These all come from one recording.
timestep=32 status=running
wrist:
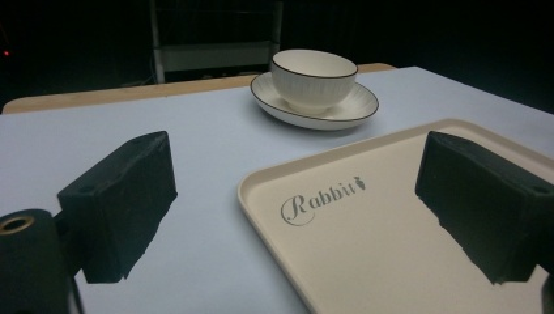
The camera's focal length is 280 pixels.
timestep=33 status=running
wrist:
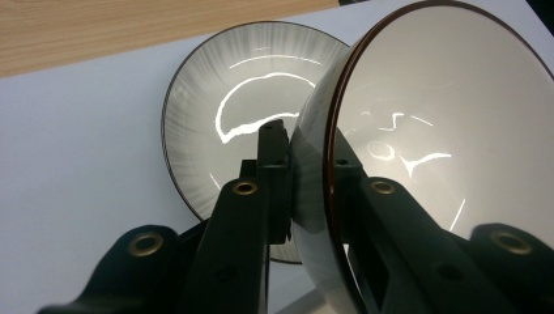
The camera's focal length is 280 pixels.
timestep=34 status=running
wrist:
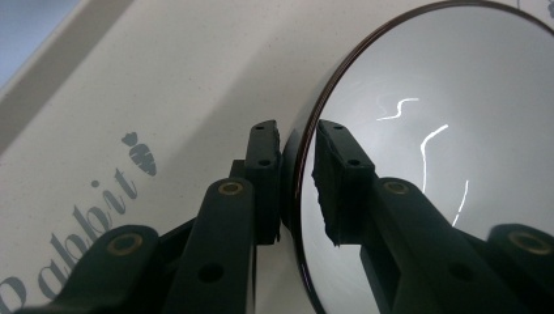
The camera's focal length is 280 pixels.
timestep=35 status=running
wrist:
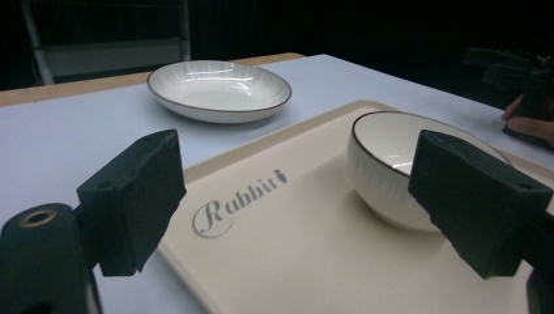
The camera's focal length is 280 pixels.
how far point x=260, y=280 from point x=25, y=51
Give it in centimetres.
distance from point x=260, y=280 to point x=25, y=51 is roughly 177.5cm
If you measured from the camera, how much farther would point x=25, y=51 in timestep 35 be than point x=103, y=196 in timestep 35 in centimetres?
The front-to-back separation from point x=103, y=196 in timestep 35 back to point x=25, y=51 in timestep 35 is 128.7cm.
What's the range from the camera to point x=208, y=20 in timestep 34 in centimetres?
The range from the camera to point x=208, y=20 in timestep 34 is 12.6cm.
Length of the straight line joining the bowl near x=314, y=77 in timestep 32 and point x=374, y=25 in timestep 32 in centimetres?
Between the bowl near x=314, y=77 in timestep 32 and point x=374, y=25 in timestep 32, the distance is 124.6cm.
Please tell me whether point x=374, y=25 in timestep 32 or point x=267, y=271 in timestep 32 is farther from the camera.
Of point x=374, y=25 in timestep 32 and point x=267, y=271 in timestep 32, the one sitting further away is point x=374, y=25 in timestep 32.
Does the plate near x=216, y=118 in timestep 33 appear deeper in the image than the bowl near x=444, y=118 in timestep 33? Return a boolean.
True
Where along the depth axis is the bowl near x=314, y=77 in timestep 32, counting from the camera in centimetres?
Looking through the camera, the bowl near x=314, y=77 in timestep 32 is about 33.2cm away.
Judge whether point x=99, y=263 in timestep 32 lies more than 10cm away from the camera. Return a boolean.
False
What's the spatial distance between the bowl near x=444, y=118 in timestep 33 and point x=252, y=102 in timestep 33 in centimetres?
The bowl near x=444, y=118 in timestep 33 and point x=252, y=102 in timestep 33 are 14.1cm apart.
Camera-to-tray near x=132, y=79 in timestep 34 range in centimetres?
From the lens, the tray near x=132, y=79 in timestep 34 is about 11.9cm away.
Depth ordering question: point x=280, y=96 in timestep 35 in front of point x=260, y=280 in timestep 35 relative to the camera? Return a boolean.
False
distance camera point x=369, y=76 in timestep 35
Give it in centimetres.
Seen from the camera, point x=369, y=76 in timestep 35 lies at a depth of 61.1cm.
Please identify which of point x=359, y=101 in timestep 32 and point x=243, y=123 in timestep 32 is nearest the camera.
Depth-wise, of point x=359, y=101 in timestep 32 and point x=243, y=123 in timestep 32, the nearer is point x=243, y=123 in timestep 32.
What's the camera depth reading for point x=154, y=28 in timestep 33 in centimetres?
The camera sees point x=154, y=28 in timestep 33 at a depth of 25.3cm.
